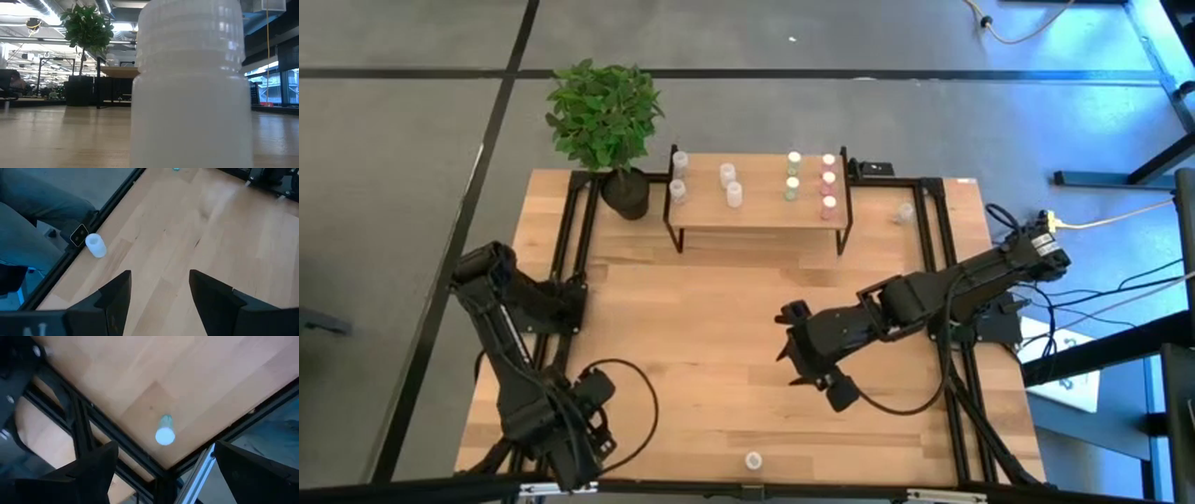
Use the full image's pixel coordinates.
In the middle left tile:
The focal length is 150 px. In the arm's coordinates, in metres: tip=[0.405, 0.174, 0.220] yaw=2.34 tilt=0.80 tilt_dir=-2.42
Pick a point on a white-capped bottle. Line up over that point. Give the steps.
White-capped bottle: at (96, 244)
Where the gripper would land: (149, 306)
Error right in the picture ~ -0.108 m
Error up in the picture ~ 0.107 m
Picture right, in the arm's axes = (cos(yaw), sin(yaw)) = (cos(2.34), sin(2.34)) = (-0.696, 0.718)
Picture up, in the arm's axes = (-sin(yaw), cos(yaw)) = (-0.718, -0.696)
Move = error right * picture right + error up * picture up = -0.108 * (-0.696, 0.718) + 0.107 * (-0.718, -0.696) = (-0.002, -0.152) m
Target = tip + move = (0.405, 0.174) + (-0.002, -0.152) = (0.403, 0.022) m
Length of the move = sqrt((-0.002)**2 + (-0.152)**2) = 0.152 m
Lined up already (within 0.02 m)? 0.152 >= 0.02, so no
